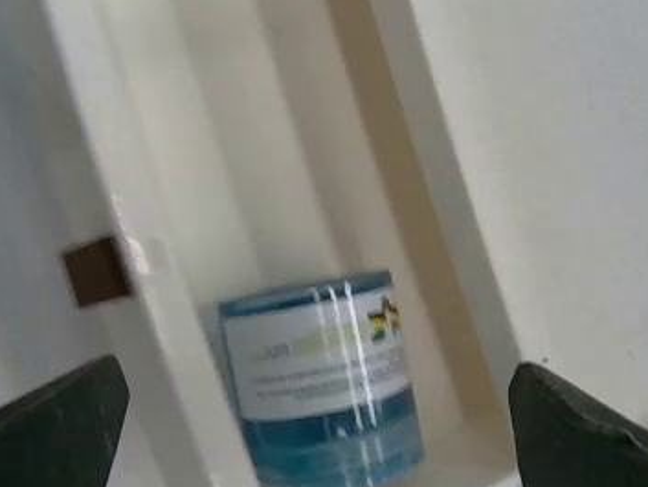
Can you see whether point (639, 441) or point (494, 337) is farther from the camera? point (494, 337)
Can you see whether point (197, 346) or point (327, 6) is farther from the camera? point (327, 6)
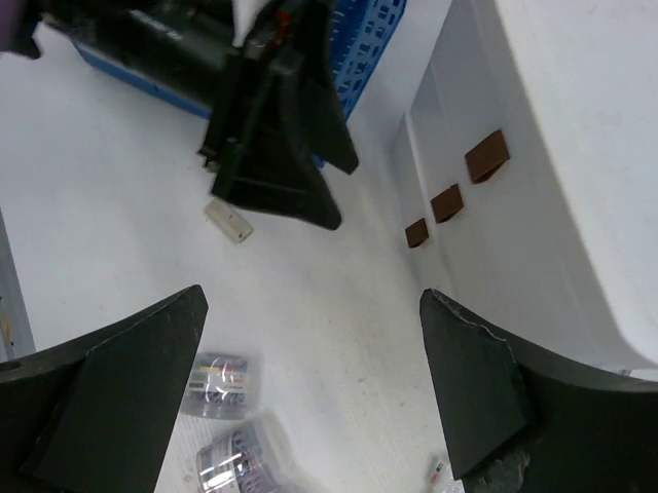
Can you see whether point (143, 434) or point (309, 366) is farther from the camera? point (309, 366)
Can you see whether point (87, 191) or point (87, 443) is farther from the camera? point (87, 191)
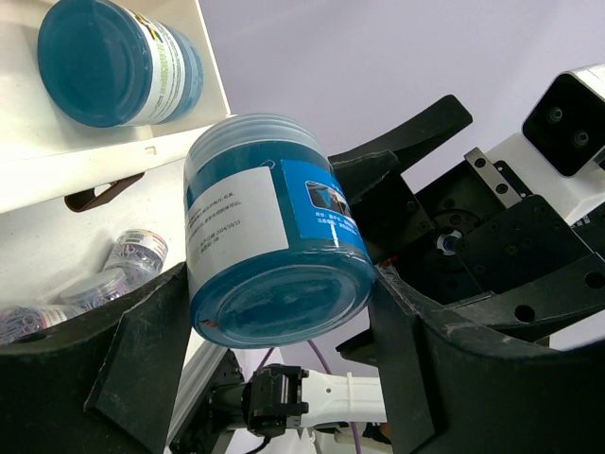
Can you see whether point (433, 235) or point (592, 271) is farther from the camera? point (433, 235)
Can you see whether point (487, 186) or point (238, 393) is farther from the camera? point (238, 393)
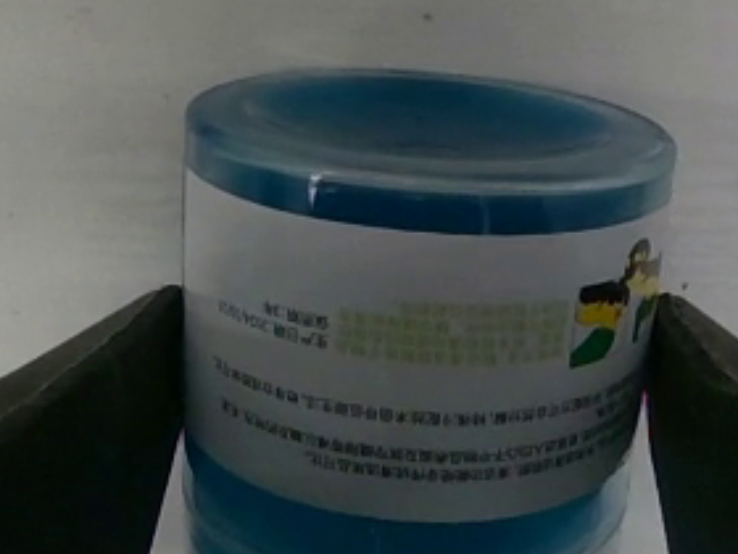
Can you see whether point (267, 25) or point (465, 249) is farther from the camera? point (267, 25)
Can you see whether point (604, 109) or point (354, 507) is farther from the camera? point (604, 109)
